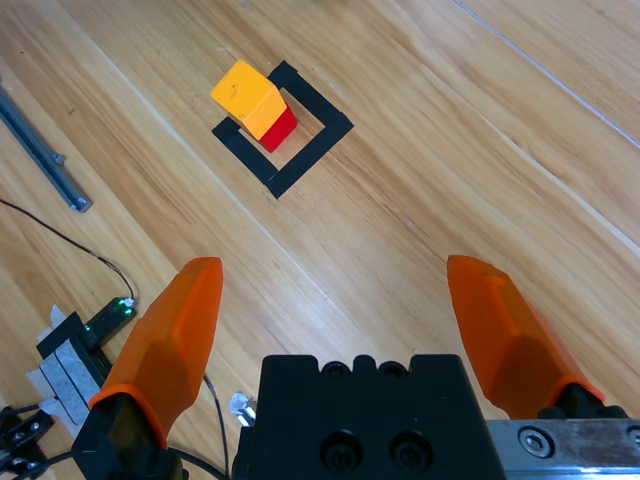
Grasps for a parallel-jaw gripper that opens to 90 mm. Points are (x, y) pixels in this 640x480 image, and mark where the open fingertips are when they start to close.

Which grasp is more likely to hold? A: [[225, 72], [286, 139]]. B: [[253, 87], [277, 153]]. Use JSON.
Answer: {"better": "A", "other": "finger_hits_object"}

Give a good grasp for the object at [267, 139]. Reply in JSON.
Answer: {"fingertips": [[213, 84], [293, 132]]}

